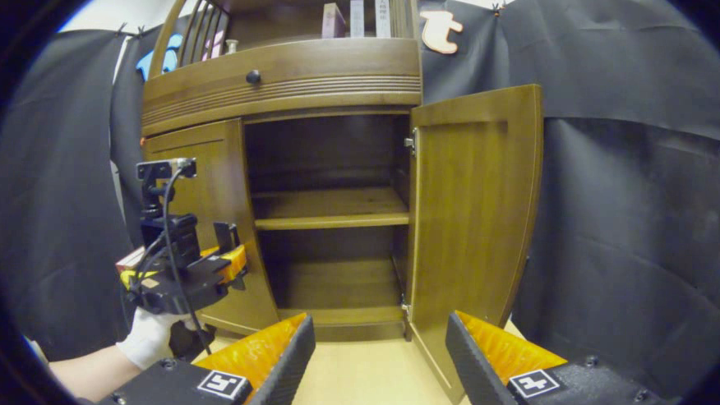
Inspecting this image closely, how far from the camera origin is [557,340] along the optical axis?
624 mm

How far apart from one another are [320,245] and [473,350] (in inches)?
29.85

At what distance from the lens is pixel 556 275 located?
0.712m

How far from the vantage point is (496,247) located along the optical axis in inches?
8.74

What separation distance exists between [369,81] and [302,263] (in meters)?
0.656

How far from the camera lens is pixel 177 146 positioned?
40.5 centimetres

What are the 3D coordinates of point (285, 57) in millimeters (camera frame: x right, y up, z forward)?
(-132, 284, 376)

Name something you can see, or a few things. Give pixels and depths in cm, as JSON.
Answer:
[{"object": "pale floor", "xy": [368, 399], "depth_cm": 38.2}, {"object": "round knob", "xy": [253, 75], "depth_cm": 36.7}]

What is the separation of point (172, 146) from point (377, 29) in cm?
57.9

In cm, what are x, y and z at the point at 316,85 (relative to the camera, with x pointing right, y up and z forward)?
(-7.5, 21.9, 39.0)

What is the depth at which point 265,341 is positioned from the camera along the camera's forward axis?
4.24 inches

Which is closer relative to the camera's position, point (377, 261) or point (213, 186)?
point (213, 186)

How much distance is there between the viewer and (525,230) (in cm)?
17.9

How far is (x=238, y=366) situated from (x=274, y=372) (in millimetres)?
16

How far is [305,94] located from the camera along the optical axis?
39.3cm

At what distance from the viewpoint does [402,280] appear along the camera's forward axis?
59.2cm

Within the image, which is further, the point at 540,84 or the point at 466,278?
the point at 540,84

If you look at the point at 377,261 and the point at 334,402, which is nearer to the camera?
the point at 334,402
